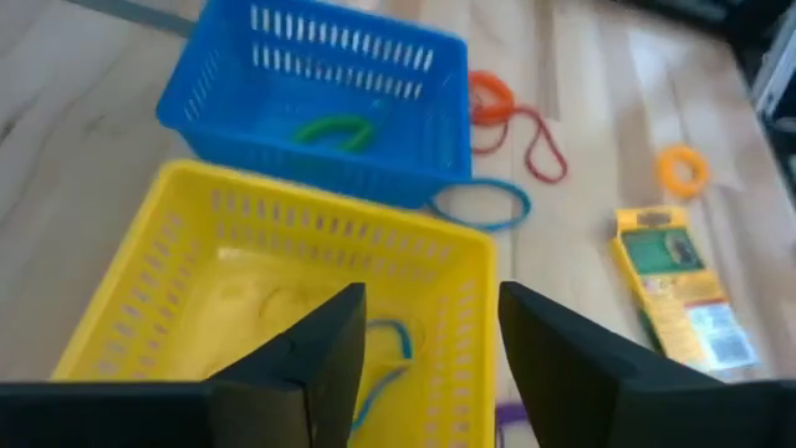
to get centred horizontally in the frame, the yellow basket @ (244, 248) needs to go right.
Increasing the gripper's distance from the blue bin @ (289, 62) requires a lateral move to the right.
